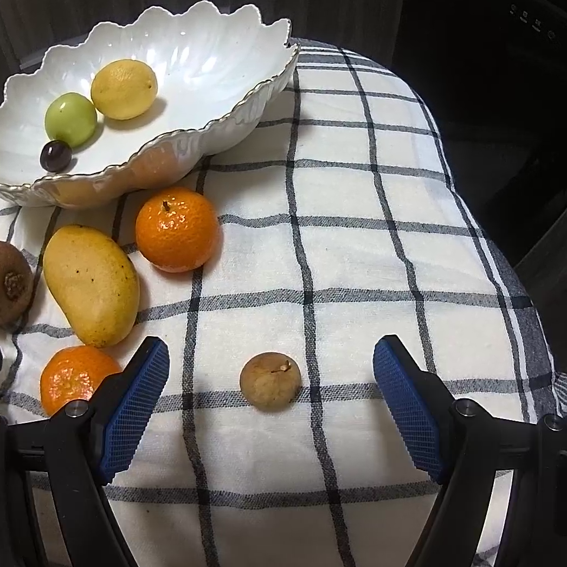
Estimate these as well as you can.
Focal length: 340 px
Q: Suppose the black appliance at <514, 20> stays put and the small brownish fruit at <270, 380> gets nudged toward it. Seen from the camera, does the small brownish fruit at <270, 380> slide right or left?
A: right
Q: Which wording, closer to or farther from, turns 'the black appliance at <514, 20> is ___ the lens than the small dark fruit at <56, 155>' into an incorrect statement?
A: closer to
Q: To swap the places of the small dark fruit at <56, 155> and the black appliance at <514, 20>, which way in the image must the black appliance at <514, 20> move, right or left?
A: left
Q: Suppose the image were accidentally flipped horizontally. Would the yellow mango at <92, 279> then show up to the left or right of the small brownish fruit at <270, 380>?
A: right
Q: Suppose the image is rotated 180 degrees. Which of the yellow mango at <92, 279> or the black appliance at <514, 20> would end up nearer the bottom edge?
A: the black appliance
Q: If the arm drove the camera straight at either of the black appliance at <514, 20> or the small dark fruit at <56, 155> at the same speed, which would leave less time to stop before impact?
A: the small dark fruit
